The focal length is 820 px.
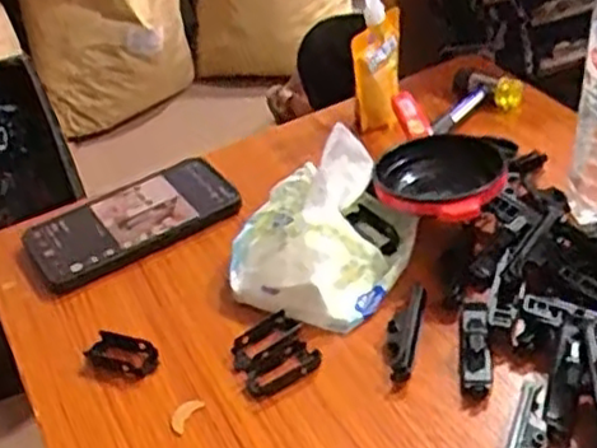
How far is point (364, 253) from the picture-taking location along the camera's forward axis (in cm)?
56.0

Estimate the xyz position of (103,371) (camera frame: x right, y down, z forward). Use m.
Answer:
(-0.128, 0.097, 0.542)

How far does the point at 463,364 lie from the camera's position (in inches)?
19.75

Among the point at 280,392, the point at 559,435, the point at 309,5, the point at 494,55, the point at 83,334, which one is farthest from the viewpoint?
the point at 309,5

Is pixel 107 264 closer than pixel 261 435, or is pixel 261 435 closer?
pixel 261 435

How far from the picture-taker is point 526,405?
46.8 cm

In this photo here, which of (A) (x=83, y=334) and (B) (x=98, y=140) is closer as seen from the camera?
(A) (x=83, y=334)

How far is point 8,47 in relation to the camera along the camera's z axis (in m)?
1.809

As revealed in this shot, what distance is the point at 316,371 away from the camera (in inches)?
20.48

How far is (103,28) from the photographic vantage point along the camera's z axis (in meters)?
1.847

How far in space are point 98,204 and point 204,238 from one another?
10.4cm

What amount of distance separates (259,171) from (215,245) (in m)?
0.157

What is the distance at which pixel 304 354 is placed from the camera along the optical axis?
1.725ft

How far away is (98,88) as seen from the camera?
2.010 metres

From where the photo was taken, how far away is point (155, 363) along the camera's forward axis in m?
0.542

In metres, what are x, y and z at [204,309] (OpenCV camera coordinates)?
(-0.065, 0.060, 0.572)

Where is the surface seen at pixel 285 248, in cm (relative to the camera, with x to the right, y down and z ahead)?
(-0.9, 1.7, 55.8)

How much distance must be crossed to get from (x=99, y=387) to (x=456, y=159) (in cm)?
31.0

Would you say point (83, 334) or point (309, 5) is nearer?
point (83, 334)

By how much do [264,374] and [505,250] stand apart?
0.610 feet

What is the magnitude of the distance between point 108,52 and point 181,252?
138.9 cm

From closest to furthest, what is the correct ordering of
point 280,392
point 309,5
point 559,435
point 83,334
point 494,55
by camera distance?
1. point 559,435
2. point 280,392
3. point 83,334
4. point 494,55
5. point 309,5

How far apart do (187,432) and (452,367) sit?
167 millimetres
